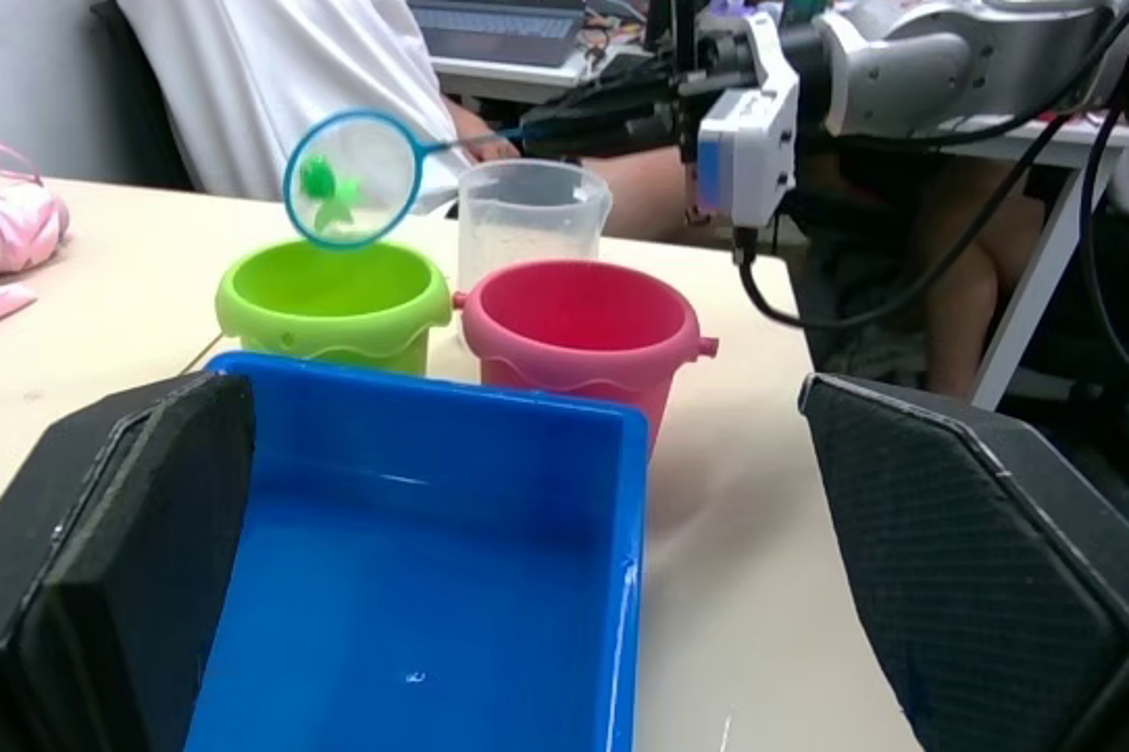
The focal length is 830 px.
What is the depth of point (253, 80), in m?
0.900
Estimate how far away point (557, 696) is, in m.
0.295
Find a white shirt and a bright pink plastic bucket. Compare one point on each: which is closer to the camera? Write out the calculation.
White shirt: at (271, 36), depth ≈ 89.6 cm
Bright pink plastic bucket: at (571, 328), depth ≈ 43.4 cm
Comparison: 43.4 < 89.6
Closer: bright pink plastic bucket
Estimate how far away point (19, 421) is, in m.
0.463
